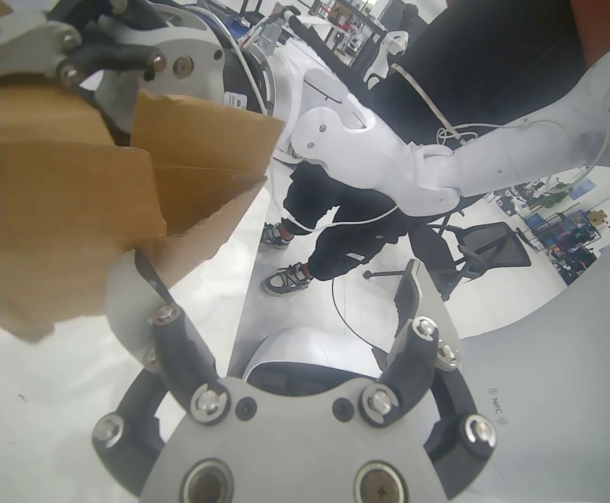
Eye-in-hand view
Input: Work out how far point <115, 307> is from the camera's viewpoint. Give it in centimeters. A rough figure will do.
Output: 8 cm
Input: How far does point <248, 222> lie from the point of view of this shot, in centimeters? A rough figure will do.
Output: 50 cm
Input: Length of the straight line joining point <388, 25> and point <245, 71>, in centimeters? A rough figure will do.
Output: 368 cm
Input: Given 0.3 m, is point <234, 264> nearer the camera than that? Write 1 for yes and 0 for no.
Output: 0
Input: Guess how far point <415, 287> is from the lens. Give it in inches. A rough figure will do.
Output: 4 in
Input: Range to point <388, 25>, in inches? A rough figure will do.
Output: 99 in
